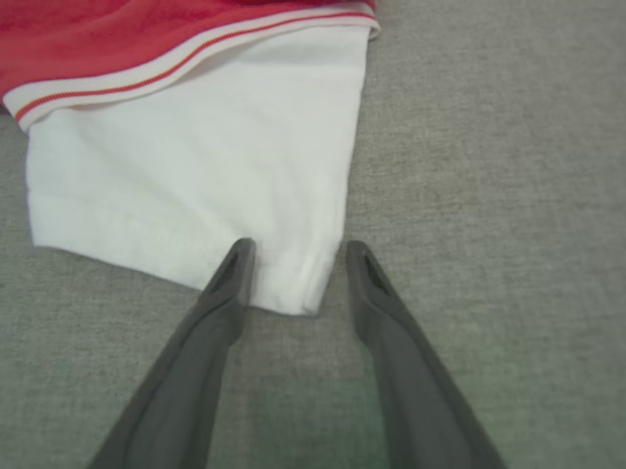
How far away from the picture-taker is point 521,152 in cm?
10.6

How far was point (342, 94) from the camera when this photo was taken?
11.9cm

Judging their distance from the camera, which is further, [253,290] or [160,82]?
[160,82]

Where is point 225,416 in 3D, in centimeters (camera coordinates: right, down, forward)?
(-2.3, 4.9, 8.5)

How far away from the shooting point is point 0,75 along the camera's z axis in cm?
12.3

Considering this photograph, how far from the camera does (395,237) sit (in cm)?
9.9

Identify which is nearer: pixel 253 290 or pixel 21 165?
pixel 253 290

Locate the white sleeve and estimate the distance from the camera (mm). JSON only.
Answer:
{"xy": [201, 182], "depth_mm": 110}

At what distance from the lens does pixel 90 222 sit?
103mm

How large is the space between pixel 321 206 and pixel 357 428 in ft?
0.204

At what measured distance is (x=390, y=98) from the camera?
120mm

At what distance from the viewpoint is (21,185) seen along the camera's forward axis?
0.119m

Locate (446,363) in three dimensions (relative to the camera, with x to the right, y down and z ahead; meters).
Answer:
(0.035, 0.034, 0.085)

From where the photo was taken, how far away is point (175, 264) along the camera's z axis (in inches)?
4.00

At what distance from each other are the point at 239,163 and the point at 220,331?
0.059m

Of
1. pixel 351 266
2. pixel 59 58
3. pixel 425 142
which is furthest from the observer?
pixel 59 58

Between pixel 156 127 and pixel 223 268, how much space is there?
67 millimetres

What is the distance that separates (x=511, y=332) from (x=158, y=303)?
0.102 m
